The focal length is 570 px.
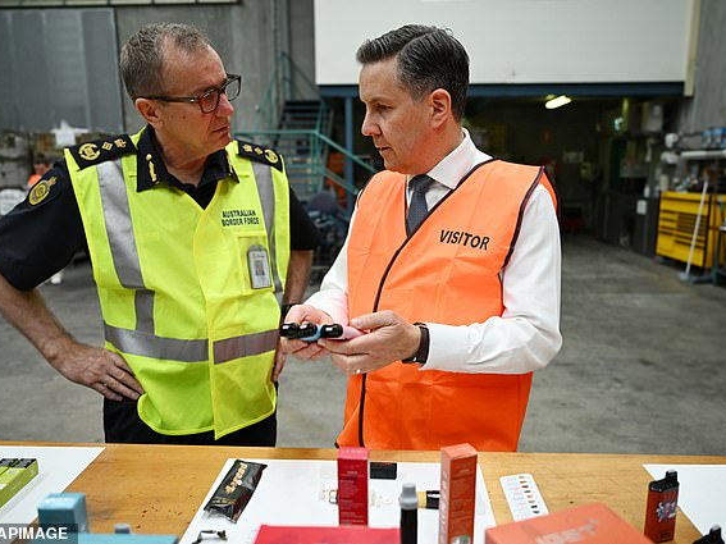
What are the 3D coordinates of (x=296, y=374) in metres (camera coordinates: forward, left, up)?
(4.47, 0.52, -0.80)

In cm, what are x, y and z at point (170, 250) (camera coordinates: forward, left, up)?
(152, 51, 6)

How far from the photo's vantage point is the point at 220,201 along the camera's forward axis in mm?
1611

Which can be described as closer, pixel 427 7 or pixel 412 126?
pixel 412 126

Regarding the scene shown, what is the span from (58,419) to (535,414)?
10.1 ft

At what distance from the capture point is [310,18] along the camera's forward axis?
11.5m

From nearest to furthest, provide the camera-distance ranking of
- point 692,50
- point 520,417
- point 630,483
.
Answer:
point 630,483 → point 520,417 → point 692,50

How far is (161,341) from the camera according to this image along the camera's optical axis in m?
1.52

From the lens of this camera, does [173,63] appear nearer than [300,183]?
Yes

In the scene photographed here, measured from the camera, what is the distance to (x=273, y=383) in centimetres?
176

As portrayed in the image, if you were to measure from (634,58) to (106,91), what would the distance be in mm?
9730

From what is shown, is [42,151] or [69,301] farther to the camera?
[42,151]

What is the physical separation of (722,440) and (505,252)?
114 inches

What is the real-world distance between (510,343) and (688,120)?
9.66 m

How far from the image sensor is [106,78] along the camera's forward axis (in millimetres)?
11451

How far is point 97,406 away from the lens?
3.85 meters

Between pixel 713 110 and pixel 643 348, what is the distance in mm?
5409

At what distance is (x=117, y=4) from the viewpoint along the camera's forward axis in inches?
443

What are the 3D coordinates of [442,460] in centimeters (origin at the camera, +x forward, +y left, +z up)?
(88, -12, -29)

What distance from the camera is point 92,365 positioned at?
1.53m

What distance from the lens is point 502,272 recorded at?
1.34m

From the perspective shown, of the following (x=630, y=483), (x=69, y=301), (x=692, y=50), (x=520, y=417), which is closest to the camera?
(x=630, y=483)

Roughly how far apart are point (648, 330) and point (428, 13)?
619cm
